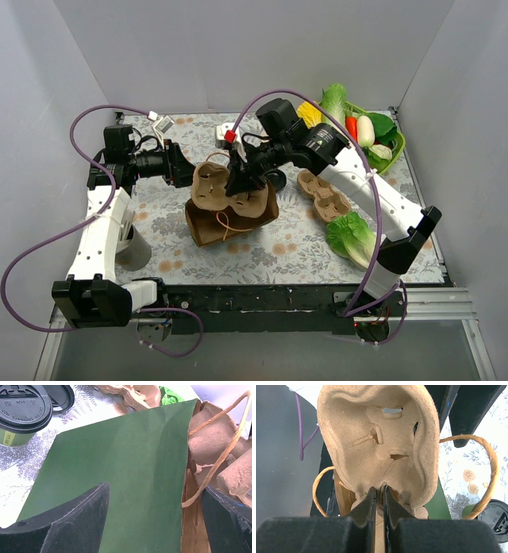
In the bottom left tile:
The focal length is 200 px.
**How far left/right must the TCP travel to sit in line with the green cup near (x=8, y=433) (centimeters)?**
For the green cup near (x=8, y=433): 20.8 cm left.

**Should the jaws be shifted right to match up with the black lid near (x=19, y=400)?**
No

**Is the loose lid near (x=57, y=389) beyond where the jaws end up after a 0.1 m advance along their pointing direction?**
Yes

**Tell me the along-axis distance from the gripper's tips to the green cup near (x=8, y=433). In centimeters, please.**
Around 13.0 cm forward.

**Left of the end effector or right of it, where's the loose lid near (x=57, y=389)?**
That's left.

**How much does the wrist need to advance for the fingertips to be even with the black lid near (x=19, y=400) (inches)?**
Close to 6.4 in.

